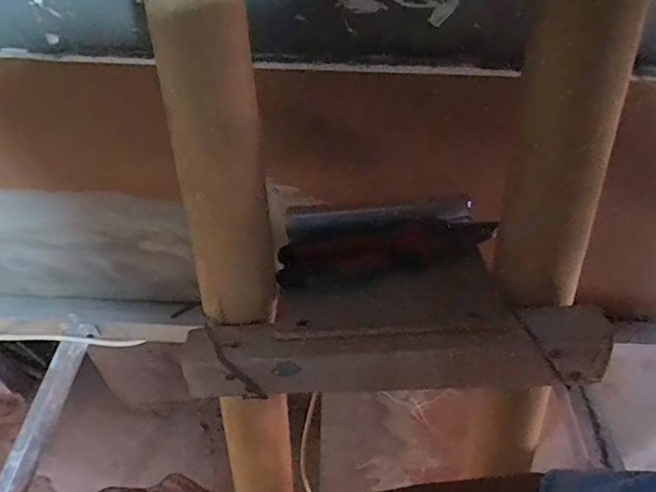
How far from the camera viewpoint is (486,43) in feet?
1.262

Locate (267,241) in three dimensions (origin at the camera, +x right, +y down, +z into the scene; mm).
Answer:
(-48, -3, 396)

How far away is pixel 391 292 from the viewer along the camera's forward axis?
42.9cm

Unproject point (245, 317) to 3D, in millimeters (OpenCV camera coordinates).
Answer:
(-65, 57, 394)

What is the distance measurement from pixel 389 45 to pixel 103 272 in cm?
42.4

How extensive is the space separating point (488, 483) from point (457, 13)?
0.354 m

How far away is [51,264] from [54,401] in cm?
15.7

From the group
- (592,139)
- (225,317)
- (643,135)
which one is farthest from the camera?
(643,135)

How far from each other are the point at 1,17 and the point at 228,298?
0.910 ft

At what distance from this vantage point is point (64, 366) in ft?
1.906

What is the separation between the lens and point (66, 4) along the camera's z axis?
14.64 inches

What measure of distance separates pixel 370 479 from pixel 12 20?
0.997 metres

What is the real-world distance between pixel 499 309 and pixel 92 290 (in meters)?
0.480

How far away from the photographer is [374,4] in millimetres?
365

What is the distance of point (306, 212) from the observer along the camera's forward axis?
0.456 meters

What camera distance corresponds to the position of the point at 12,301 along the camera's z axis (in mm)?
623

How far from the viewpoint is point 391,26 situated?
0.376m

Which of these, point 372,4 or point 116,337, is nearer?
point 372,4

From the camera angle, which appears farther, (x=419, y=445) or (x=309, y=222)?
(x=419, y=445)

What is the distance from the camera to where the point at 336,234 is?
1.464ft

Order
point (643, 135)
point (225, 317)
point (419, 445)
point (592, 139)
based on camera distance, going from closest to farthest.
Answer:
point (592, 139) → point (225, 317) → point (643, 135) → point (419, 445)

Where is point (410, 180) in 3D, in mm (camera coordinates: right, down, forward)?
(78, -62, 471)

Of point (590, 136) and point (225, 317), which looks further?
point (225, 317)
